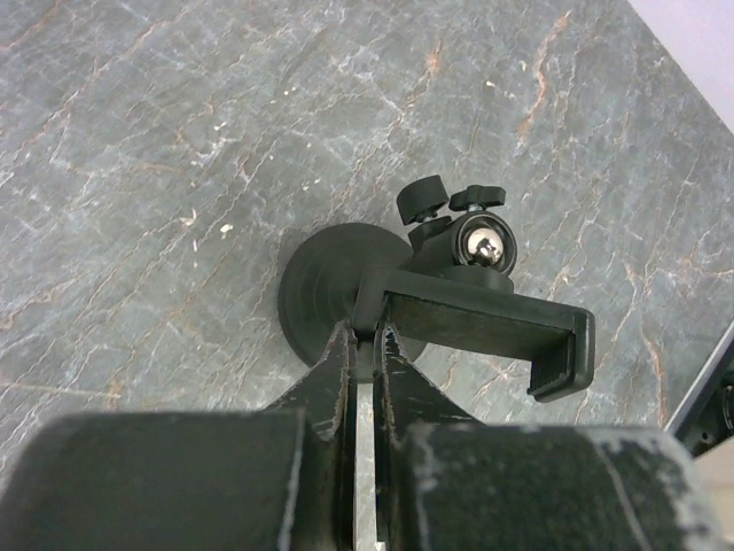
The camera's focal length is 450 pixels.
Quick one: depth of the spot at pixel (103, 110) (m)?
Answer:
Somewhere near 0.297 meters.
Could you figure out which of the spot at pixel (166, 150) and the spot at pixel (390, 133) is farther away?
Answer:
The spot at pixel (390, 133) lies farther out.
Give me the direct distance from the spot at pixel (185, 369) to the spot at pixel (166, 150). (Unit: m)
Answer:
I get 0.147 meters.
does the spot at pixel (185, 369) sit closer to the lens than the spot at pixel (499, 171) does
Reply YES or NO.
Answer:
YES
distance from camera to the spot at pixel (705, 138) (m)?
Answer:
It's about 0.478 meters away.
